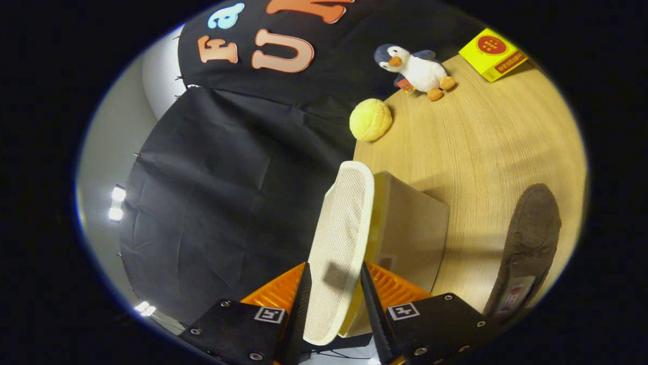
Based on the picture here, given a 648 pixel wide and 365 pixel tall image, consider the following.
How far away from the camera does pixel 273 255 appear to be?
0.817m

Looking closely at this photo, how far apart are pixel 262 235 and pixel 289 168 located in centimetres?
43.9

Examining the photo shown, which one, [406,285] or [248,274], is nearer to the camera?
[406,285]

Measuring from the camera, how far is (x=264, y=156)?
920mm

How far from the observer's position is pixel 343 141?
1.036 meters

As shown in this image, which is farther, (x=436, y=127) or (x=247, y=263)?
(x=247, y=263)

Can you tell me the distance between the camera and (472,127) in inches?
9.61

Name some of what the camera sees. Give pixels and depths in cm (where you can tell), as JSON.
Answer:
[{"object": "yellow carton", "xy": [492, 53]}, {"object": "round yellow ball", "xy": [370, 119], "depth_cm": 50.6}, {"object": "shoe", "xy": [340, 244]}, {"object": "storage box", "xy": [409, 233], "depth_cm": 19.8}, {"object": "wooden table", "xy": [498, 136]}, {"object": "plush penguin", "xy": [415, 69], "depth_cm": 30.9}]

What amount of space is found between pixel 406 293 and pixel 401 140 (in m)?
0.474

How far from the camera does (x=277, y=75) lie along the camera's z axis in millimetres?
736

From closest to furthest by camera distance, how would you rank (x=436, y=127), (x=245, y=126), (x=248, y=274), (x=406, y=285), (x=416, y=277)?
(x=406, y=285) → (x=416, y=277) → (x=436, y=127) → (x=248, y=274) → (x=245, y=126)

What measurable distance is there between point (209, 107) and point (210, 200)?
2.226 ft

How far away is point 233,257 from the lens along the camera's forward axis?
0.753 metres

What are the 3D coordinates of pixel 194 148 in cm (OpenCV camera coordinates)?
(-76.5, -24.3, 81.0)

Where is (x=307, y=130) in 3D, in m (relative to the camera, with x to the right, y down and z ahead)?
(-0.098, -0.350, 0.989)

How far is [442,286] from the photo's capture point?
198 millimetres

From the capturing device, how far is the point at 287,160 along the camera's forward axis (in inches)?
37.60

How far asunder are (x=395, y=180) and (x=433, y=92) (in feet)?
1.160
